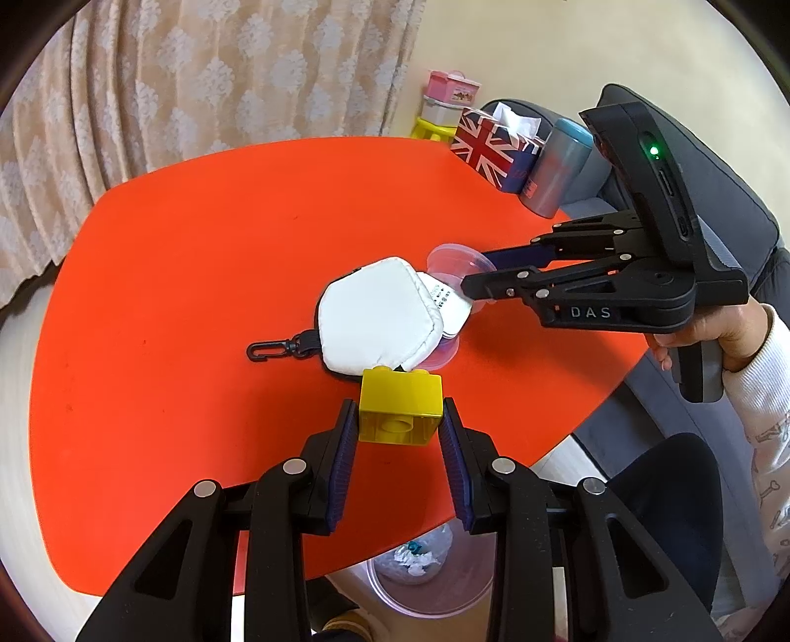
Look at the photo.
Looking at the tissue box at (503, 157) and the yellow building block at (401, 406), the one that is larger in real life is the tissue box.
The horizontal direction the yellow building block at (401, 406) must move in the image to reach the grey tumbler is right.
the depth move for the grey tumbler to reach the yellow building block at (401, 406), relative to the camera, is closer
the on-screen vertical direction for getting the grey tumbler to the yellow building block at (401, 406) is down
